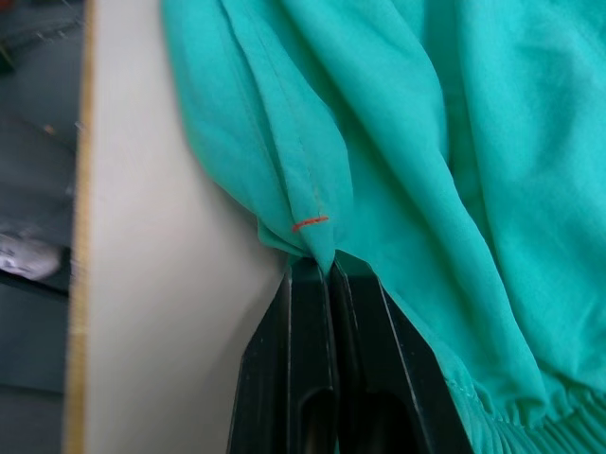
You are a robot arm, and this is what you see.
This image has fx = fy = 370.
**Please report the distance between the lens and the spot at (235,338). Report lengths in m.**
Around 0.097 meters

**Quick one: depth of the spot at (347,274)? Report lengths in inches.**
Around 3.0 inches

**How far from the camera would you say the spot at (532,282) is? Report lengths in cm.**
Around 9.9 centimeters

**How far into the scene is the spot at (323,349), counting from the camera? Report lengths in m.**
Around 0.061 meters

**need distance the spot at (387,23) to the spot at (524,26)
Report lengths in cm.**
Around 4.7 centimeters

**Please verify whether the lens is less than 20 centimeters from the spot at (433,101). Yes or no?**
Yes

